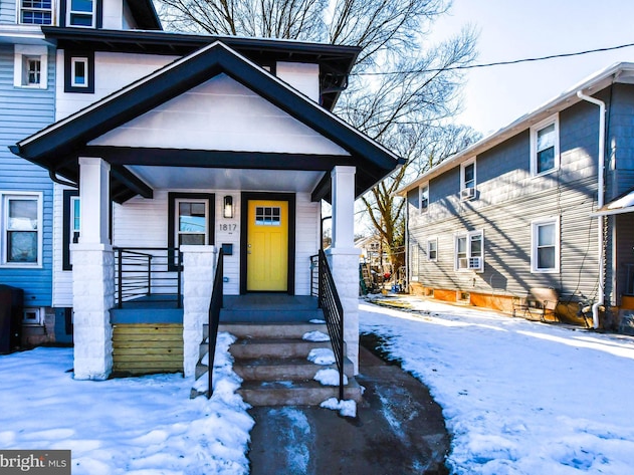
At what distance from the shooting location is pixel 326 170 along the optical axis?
524cm

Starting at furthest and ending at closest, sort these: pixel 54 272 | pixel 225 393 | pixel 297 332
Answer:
pixel 54 272 > pixel 297 332 > pixel 225 393

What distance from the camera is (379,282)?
20720mm

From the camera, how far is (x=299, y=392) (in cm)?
380

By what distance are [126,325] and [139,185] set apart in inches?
95.4

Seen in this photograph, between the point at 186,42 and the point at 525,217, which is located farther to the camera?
the point at 525,217

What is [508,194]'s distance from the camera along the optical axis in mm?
10721

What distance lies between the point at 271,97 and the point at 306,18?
10.1m

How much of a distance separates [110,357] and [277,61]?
19.3ft

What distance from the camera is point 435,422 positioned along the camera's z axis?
11.9 ft

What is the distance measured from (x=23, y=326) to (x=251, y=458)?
6.46 metres

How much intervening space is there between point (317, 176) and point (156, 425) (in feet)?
13.7

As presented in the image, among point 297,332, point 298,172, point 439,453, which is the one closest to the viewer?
point 439,453

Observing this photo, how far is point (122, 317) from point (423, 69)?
44.9ft

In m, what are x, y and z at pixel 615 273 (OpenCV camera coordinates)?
(6.28, 0.76, 7.56)

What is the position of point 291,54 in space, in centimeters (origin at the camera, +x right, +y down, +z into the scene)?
(-49, -352, 688)

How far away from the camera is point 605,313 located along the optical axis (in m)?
7.67

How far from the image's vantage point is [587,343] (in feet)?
21.1

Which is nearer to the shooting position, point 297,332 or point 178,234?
point 297,332

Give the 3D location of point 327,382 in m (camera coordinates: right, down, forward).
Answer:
(0.11, 1.60, 3.95)

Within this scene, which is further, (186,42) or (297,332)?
(186,42)

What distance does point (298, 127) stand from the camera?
5.12 metres

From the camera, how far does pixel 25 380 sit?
461 centimetres
